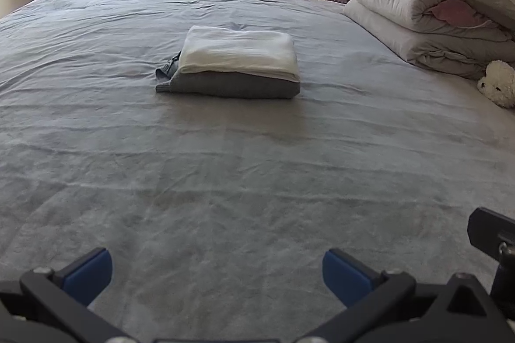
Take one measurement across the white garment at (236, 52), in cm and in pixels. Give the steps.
True size ≈ 17.8 cm
Endpoints: (182, 48), (296, 57)
Size in pixels = √((296 − 182)² + (57 − 48)²) = 114 px
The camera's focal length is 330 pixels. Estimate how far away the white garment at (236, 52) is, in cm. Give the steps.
Distance from the camera = focal length × true size ÷ size in pixels = 330 × 17.8 ÷ 114 = 51.5 cm
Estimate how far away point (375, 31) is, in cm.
89.4
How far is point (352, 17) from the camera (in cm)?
107.9
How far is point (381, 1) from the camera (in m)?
0.807
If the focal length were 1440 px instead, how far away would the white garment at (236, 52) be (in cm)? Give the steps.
Distance from the camera = focal length × true size ÷ size in pixels = 1440 × 17.8 ÷ 114 = 224.8 cm
